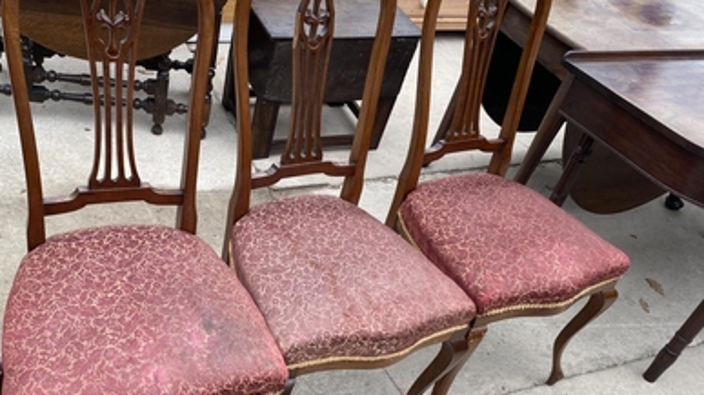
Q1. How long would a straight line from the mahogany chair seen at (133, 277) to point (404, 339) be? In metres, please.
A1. Roughly 0.52 meters.

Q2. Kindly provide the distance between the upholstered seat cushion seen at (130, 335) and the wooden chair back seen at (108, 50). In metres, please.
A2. Roughly 0.53 meters.

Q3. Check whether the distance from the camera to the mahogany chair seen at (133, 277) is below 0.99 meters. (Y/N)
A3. N.

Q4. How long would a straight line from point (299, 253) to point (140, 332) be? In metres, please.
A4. Roughly 0.39 meters.

